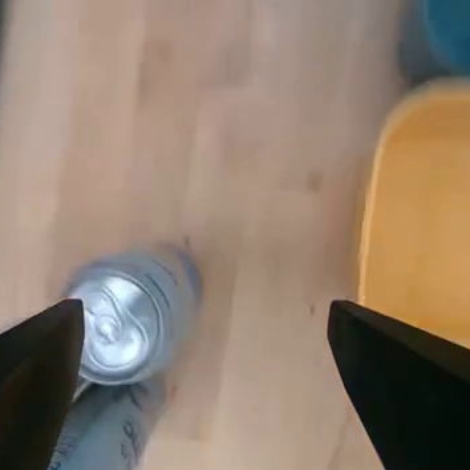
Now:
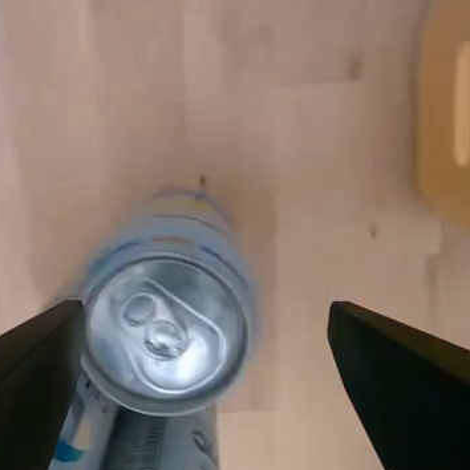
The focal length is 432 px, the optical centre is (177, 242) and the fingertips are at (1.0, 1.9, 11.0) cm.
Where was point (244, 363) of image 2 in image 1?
[157, 360]
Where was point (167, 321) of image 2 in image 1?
[113, 318]
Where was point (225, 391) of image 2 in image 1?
[137, 376]
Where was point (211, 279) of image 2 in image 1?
[146, 296]
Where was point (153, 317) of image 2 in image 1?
[103, 312]
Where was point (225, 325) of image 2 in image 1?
[148, 330]
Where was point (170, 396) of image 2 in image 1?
[103, 370]
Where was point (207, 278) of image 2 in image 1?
[143, 295]
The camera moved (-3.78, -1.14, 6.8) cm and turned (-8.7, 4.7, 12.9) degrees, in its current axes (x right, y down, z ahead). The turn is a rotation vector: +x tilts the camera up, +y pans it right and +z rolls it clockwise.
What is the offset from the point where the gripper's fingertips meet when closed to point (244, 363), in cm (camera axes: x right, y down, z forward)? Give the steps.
Same point in image 1: (157, 360)
Lens distortion: small
Corrected for the turn = (157, 360) rotated by (8.7, -4.7, -12.9) degrees = (142, 298)
Parallax in x = 142 - 244 = -102 px
Pixels from centre = 142 - 177 = -35 px
Depth = (focal length × move right - pixels from centre × move ahead) / parallax = (432 × (-3.78) - (-35) × 6.8) / (-102) = (-1632.96 - (-238)) / (-102) = -1394.96 / (-102) = 13.7 cm
Right of the camera = (x - centre x) × depth / focal length = (244 - 177) × 13.7 / 432 = 2.1 cm
Down from the camera = (y - centre y) × depth / focal length = (363 - 242) × 13.7 / 432 = 3.8 cm
Offset = (right, down, depth) - fingertips = (2.1, 3.8, 13.7) - (1.0, 1.9, 11.0) = (1.1, 1.9, 2.7) cm
Between the fingers? no
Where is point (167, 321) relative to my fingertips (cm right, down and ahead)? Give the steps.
Same point in image 1: (113, 318)
Lens distortion: small
Corrected for the turn = (113, 318) rotated by (8.7, -4.7, -12.9) degrees = (89, 269)
Parallax in x = 89 - 167 = -78 px
Pixels from centre = 89 - 177 = -88 px
Depth = (focal length × move right - pixels from centre × move ahead) / parallax = (432 × (-3.78) - (-88) × 6.8) / (-78) = (-1632.96 - (-598.4)) / (-78) = -1034.56 / (-78) = 13.3 cm
Right of the camera = (x - centre x) × depth / focal length = (167 - 177) × 13.3 / 432 = -0.3 cm
Down from the camera = (y - centre y) × depth / focal length = (321 - 242) × 13.3 / 432 = 2.4 cm
Offset = (right, down, depth) - fingertips = (-0.3, 2.4, 13.3) - (1.0, 1.9, 11.0) = (-1.3, 0.5, 2.3) cm
Between the fingers? no
